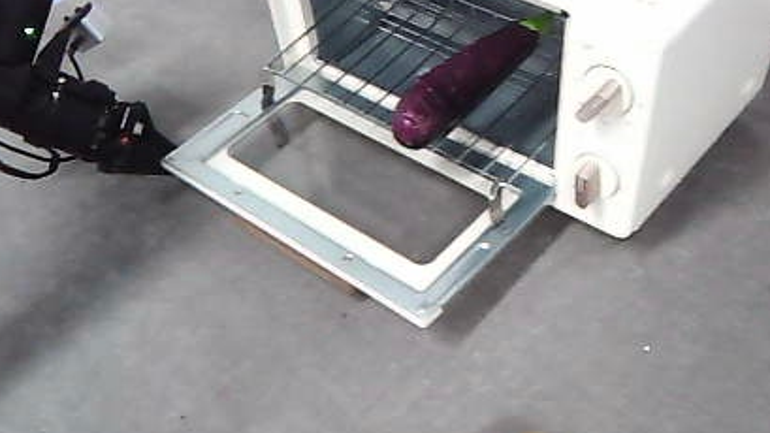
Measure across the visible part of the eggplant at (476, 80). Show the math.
Actual size ≈ 3.8 cm
Edges: (455, 55), (488, 94)
Apparent size = √((488 − 455)² + (94 − 55)²) = 51 px
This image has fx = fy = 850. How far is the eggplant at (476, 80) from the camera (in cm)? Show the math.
Distance from the camera = focal length × actual size / apparent size = 850 × 3.8 / 51 = 63.3 cm
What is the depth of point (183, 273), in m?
0.697
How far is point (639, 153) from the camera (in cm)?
56.3
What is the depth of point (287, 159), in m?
0.761
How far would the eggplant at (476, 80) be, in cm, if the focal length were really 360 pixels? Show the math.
Distance from the camera = focal length × actual size / apparent size = 360 × 3.8 / 51 = 26.8 cm
